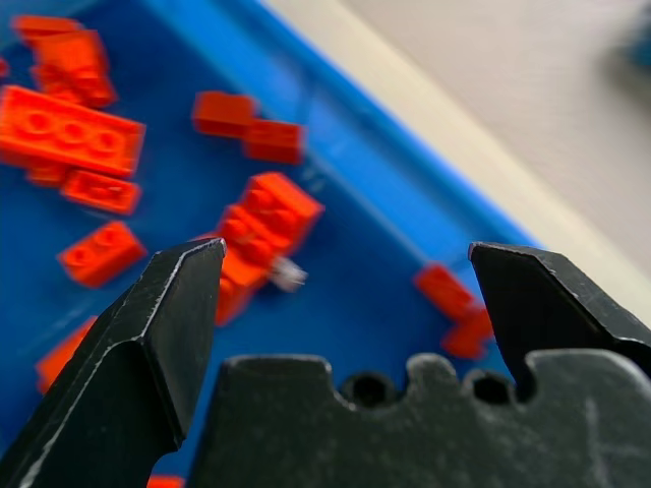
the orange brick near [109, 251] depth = 18.0 cm
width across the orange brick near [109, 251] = 2.2 cm
